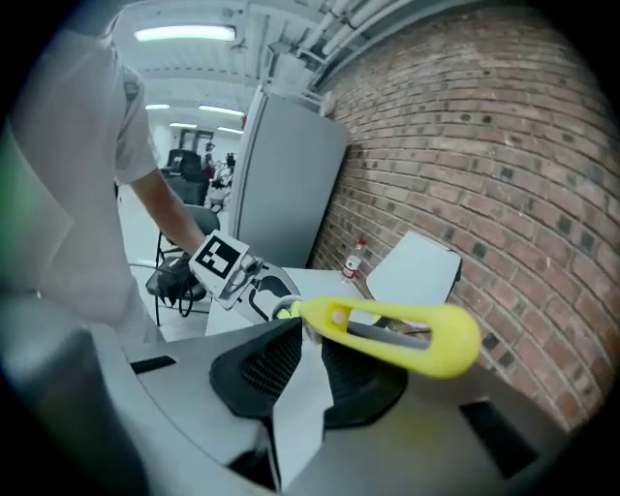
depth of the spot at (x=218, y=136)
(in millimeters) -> Approx. 3283 mm.
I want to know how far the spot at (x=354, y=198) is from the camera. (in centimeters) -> Approx. 77.5 cm.
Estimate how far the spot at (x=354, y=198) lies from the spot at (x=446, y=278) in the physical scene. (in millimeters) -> Approx. 636 mm.
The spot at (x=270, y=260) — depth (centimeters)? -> Approx. 94.1 cm.
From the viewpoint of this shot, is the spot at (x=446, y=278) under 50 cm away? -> Yes.
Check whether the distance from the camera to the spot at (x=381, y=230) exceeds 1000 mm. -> No.
